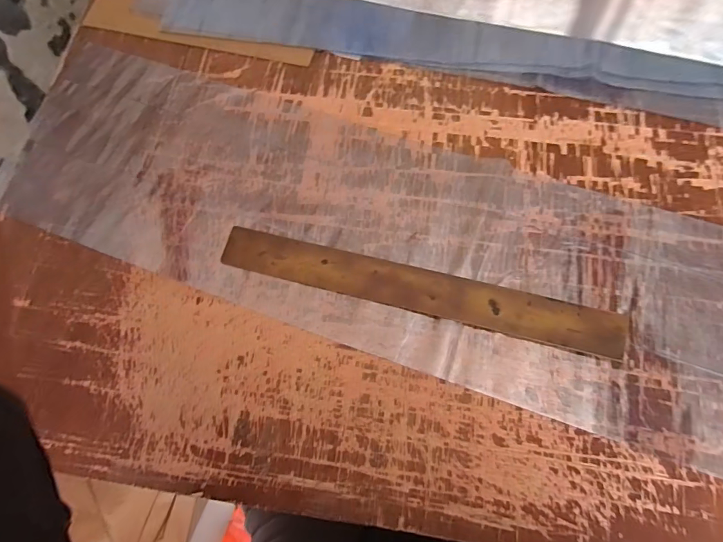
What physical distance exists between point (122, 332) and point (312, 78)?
0.398m

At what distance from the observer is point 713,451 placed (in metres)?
0.388

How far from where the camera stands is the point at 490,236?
1.515 feet

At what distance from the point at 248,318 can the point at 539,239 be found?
1.124 ft

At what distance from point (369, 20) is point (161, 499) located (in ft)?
4.260

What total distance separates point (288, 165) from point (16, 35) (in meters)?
0.823

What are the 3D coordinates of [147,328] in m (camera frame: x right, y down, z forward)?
(-0.240, 0.065, 0.456)

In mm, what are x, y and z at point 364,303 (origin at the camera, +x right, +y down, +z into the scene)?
(3, 36, 450)

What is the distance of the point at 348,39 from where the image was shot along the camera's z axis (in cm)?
56.4

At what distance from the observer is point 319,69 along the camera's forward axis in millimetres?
556

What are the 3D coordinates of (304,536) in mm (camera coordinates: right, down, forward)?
(-75, 351, 536)

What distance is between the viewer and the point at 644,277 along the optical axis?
0.442 metres

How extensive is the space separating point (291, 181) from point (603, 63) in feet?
1.394

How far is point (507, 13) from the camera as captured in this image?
0.365 m

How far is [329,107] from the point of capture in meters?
0.537

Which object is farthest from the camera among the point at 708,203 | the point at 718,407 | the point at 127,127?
the point at 127,127

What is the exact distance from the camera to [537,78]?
0.523 metres

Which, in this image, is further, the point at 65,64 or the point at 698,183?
the point at 65,64

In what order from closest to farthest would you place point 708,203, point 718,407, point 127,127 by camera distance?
point 718,407
point 708,203
point 127,127

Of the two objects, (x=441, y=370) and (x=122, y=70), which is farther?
(x=122, y=70)

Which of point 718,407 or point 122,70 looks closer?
point 718,407

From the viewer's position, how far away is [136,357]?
44.7 centimetres

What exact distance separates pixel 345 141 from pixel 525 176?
0.226 m
